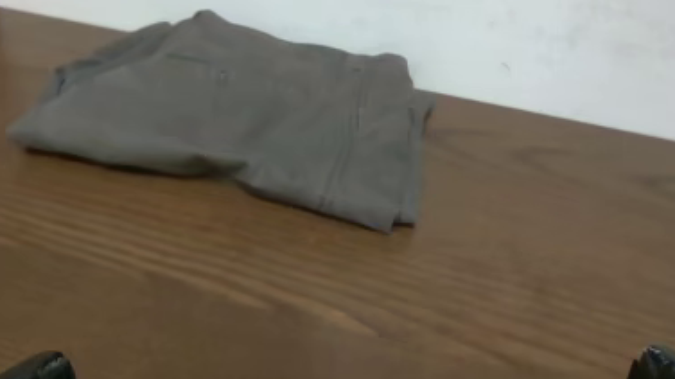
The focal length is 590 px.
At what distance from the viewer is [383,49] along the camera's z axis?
588 millimetres

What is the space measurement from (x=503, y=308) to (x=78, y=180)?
0.982ft

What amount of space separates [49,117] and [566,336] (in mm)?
376

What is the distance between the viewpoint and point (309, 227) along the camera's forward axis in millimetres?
397

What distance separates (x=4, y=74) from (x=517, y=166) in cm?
47.0

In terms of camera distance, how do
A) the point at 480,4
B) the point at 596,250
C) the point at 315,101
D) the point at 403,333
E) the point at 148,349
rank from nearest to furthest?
1. the point at 148,349
2. the point at 403,333
3. the point at 596,250
4. the point at 315,101
5. the point at 480,4

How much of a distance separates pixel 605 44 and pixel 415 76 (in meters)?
0.183

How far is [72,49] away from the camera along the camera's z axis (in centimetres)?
59.8

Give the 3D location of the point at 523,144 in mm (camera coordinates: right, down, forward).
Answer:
(170, -41, 529)

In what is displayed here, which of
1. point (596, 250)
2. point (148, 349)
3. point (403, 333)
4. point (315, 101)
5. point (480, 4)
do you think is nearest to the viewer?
point (148, 349)

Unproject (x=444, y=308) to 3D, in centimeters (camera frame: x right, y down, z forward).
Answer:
(6.3, 7.0, 34.6)

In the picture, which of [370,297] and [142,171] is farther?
[142,171]

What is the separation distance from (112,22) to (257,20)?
0.172m

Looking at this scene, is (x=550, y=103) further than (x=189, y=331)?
Yes

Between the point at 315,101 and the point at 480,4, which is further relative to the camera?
the point at 480,4

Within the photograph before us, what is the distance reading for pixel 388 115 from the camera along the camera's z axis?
0.474 m

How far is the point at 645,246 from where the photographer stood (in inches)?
16.40

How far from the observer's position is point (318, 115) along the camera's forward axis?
470 millimetres

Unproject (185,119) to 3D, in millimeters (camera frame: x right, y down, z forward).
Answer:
(-114, -53, 440)

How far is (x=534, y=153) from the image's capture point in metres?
0.514

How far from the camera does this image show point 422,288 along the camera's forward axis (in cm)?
35.9

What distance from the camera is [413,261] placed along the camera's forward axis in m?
0.379

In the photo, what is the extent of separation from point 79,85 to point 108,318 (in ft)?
0.684
